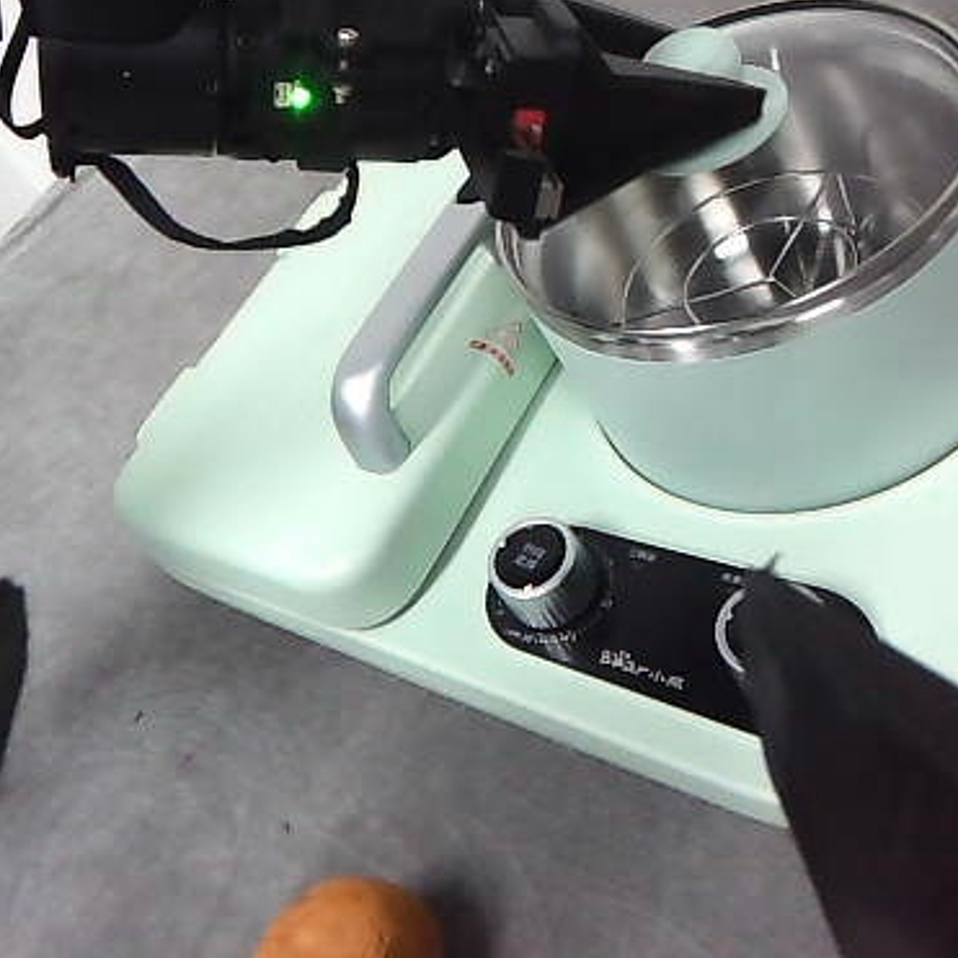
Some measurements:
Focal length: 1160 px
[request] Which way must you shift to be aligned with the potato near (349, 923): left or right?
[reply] Left
